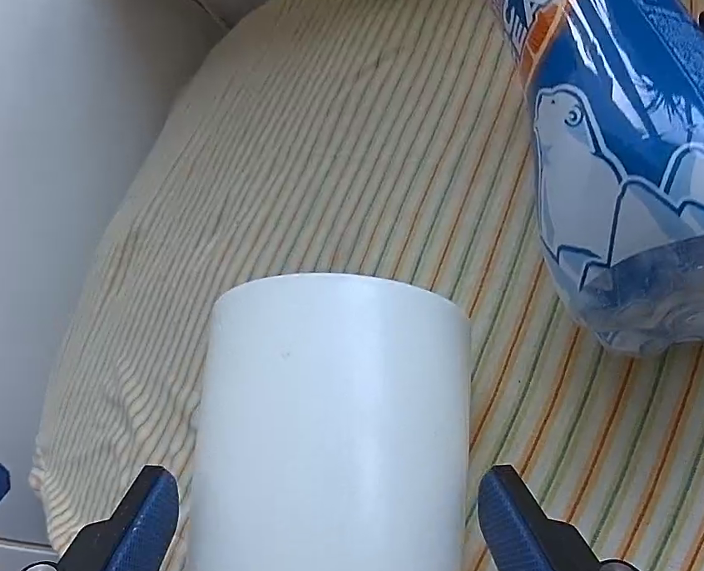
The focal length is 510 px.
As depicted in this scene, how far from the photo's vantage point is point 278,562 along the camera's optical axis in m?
0.081

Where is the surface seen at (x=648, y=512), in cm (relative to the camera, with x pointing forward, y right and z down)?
(10.0, 7.3, 5.2)

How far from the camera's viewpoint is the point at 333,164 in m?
0.229

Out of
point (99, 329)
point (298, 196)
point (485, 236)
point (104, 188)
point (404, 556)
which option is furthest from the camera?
point (104, 188)

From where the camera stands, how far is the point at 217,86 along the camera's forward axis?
365 mm

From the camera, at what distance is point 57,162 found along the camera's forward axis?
40.1 cm

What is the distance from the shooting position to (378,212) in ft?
0.651

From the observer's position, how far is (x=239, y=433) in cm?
9.4

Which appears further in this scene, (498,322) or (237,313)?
(498,322)

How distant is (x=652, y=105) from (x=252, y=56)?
33.0 cm

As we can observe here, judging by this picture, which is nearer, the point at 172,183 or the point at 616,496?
the point at 616,496

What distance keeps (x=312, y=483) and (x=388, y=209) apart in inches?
5.07

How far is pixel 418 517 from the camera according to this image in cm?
8.8

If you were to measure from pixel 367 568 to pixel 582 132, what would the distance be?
0.295 feet

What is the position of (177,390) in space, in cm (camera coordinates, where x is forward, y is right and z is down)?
(23.5, -8.4, 5.0)

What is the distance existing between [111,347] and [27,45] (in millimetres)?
303

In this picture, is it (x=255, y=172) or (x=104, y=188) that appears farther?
(x=104, y=188)

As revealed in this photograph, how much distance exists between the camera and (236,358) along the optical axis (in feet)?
0.332

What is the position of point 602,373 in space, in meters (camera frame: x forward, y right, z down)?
(0.122, 0.066, 0.022)

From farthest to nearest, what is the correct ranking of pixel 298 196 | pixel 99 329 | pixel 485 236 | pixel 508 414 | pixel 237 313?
pixel 99 329 → pixel 298 196 → pixel 485 236 → pixel 508 414 → pixel 237 313

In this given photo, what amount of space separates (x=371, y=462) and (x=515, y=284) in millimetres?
83

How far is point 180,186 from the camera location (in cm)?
32.6

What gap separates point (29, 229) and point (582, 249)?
0.449 meters
